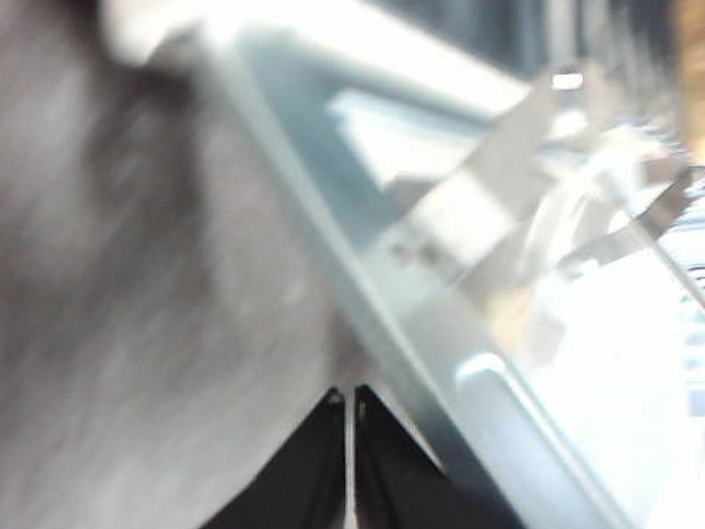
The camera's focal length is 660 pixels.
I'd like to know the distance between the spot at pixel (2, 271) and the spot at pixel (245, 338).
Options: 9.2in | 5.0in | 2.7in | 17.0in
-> 2.7in
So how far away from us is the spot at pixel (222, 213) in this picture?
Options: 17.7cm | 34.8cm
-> 17.7cm
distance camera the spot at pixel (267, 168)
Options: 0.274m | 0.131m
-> 0.131m
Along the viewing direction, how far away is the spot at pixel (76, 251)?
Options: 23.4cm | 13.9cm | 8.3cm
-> 13.9cm
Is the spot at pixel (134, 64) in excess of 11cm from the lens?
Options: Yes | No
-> Yes
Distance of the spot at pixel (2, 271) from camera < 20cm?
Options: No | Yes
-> Yes
